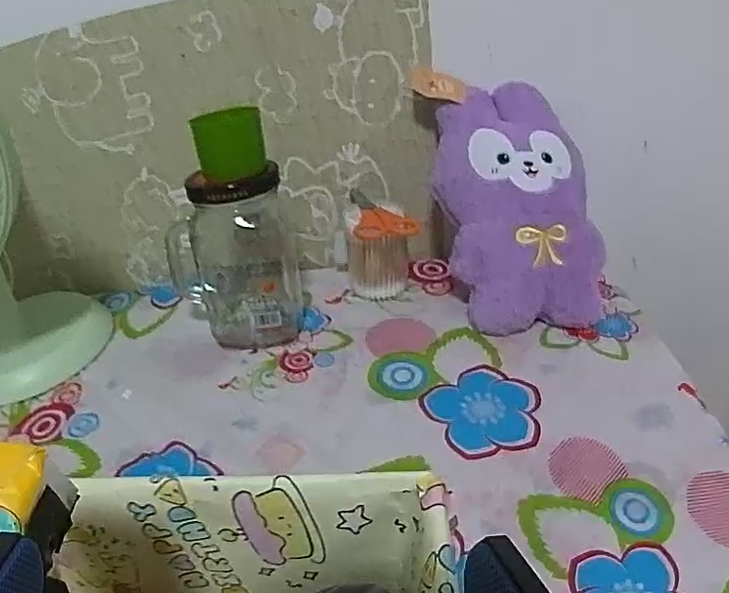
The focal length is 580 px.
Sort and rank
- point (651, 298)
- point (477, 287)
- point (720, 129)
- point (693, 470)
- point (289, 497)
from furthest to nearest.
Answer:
point (651, 298), point (720, 129), point (477, 287), point (693, 470), point (289, 497)

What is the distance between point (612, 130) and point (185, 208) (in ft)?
1.433

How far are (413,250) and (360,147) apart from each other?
116mm

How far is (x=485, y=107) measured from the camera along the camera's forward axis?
0.491m

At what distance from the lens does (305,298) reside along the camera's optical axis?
20.82 inches

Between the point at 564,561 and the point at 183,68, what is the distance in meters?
0.485

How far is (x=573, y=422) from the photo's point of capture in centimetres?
36.7

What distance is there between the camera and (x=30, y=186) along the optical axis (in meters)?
0.516

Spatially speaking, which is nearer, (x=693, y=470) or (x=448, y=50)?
(x=693, y=470)

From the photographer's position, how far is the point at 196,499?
20.8cm

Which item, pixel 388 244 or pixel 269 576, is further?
pixel 388 244

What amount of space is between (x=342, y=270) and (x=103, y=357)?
24.2cm

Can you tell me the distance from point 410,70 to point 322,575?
0.435m

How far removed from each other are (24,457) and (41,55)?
48.6 centimetres

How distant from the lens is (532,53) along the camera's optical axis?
0.505m

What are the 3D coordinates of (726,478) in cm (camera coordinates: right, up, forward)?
(24.2, -10.3, 31.3)

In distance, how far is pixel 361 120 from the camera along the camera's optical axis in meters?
0.526

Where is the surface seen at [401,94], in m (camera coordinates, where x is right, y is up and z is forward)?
(0.039, 0.187, 0.517)

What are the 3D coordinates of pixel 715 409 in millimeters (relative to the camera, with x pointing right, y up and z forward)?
(522, -138, 732)

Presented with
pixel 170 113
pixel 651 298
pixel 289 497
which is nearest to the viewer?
pixel 289 497

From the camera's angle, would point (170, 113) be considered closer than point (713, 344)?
Yes

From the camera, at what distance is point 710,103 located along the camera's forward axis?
531 millimetres

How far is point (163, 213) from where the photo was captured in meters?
0.548
